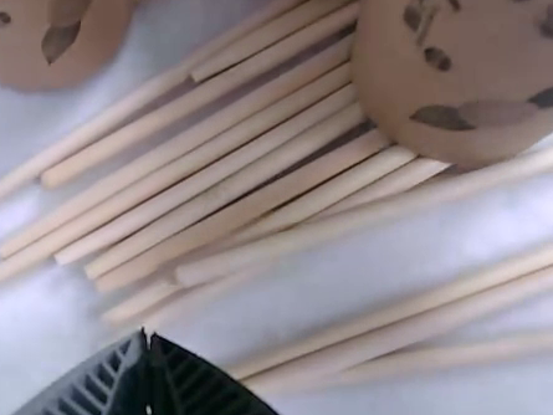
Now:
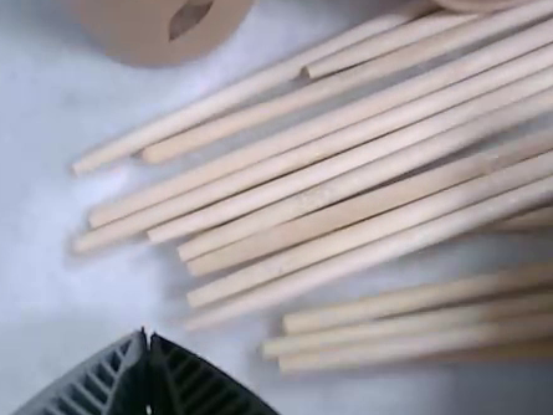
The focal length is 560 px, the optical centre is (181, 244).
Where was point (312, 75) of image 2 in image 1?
[196, 78]
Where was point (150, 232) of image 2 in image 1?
[59, 255]
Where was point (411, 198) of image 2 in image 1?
[307, 185]
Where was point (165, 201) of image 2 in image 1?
[70, 222]
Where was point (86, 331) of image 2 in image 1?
[8, 362]
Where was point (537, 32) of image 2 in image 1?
hidden
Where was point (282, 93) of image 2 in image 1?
[172, 100]
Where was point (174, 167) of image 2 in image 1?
[77, 187]
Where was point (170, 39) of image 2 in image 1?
[49, 62]
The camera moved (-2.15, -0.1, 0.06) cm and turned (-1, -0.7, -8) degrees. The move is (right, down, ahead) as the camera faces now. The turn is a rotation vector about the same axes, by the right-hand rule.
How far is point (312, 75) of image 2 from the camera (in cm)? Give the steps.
Same point in image 1: (196, 78)
Lens distortion: small
Without the rotation = (196, 78) rotated by (1, 0.7, 8) degrees = (227, 71)
Disparity in x = 227 − 312 = -85 px
Pixels from centre = 227 − 181 = 46 px
Depth = (focal length × move right − pixels from centre × move ahead) / disparity = (560 × (-2.15) − 46 × 0.06) / (-85) = (-1204 − 2.76) / (-85) = -1206.76 / (-85) = 14.2 cm
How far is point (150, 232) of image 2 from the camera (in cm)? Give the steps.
Same point in image 1: (59, 255)
Lens distortion: small
Without the rotation = (59, 255) rotated by (1, 0.7, 8) degrees = (66, 229)
Disparity in x = 66 − 150 = -84 px
Pixels from centre = 66 − 181 = -115 px
Depth = (focal length × move right − pixels from centre × move ahead) / disparity = (560 × (-2.15) − (-115) × 0.06) / (-84) = (-1204 − (-6.9)) / (-84) = -1197.1 / (-84) = 14.3 cm
